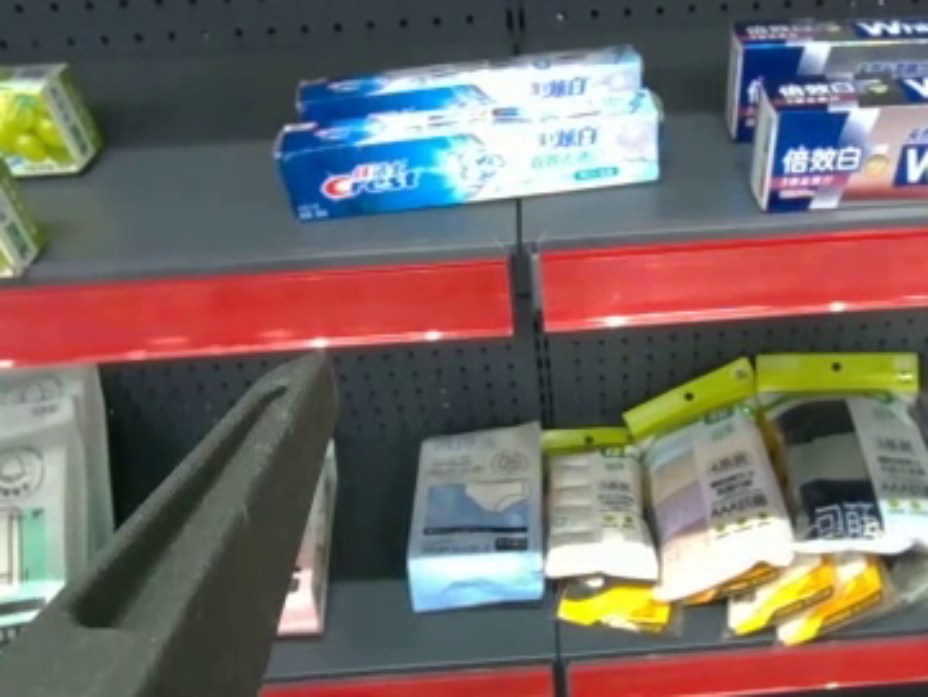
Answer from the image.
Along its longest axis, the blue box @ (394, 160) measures 0.19 m.
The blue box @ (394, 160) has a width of 0.04 m.
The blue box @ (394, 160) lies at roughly 0.44 m from the camera.
